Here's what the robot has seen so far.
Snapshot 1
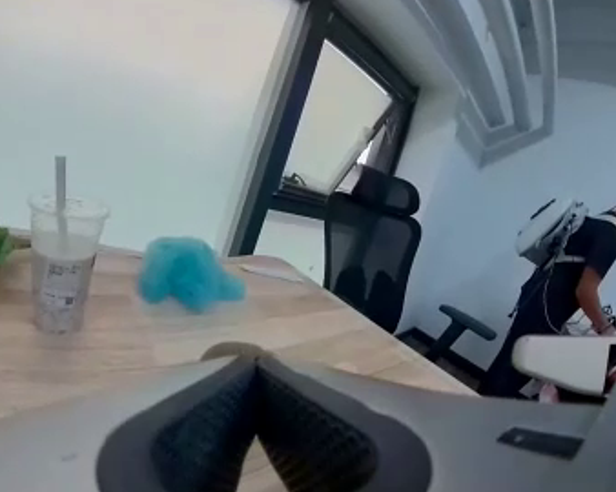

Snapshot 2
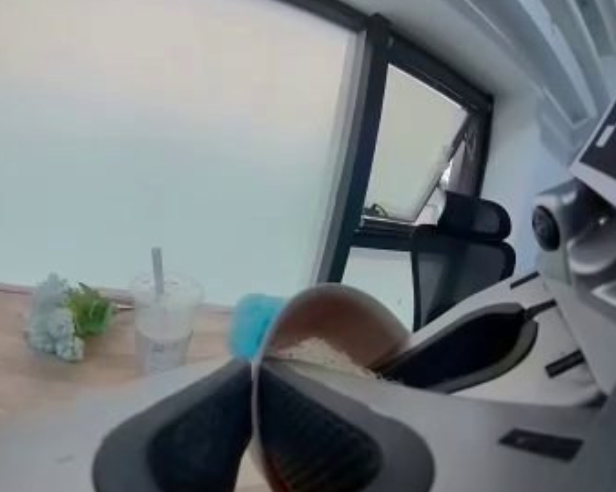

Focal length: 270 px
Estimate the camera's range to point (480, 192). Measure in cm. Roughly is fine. 146
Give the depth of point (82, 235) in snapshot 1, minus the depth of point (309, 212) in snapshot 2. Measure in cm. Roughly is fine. -84
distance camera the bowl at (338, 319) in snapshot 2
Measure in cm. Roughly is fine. 16
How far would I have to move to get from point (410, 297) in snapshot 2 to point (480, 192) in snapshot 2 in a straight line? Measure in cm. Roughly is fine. 70
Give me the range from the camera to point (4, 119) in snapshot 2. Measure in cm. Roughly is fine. 44
